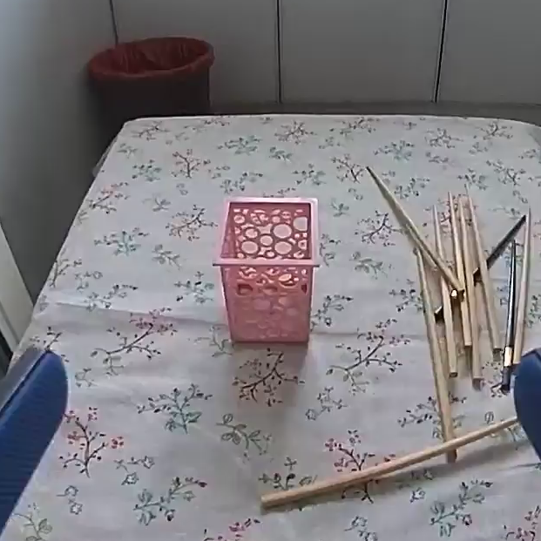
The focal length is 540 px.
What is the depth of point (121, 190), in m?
0.61
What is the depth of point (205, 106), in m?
1.10
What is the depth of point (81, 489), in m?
0.32
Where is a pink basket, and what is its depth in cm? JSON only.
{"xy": [270, 300], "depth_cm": 40.8}
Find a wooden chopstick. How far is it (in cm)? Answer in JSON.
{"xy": [410, 230], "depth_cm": 55.3}
